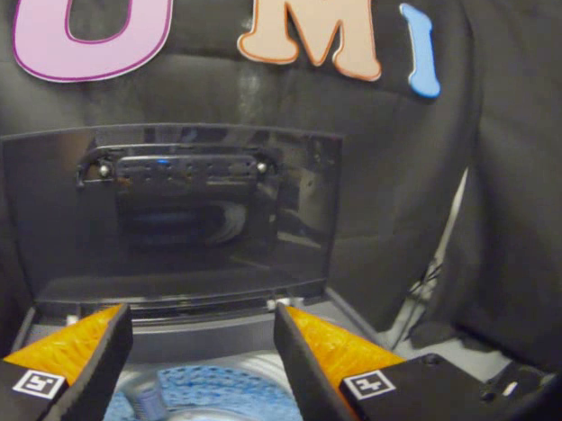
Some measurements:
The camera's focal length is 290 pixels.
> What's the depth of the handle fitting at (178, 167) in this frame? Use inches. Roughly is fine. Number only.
10
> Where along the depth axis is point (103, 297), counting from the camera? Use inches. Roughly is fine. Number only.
10
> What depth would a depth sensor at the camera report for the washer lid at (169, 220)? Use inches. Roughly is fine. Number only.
10
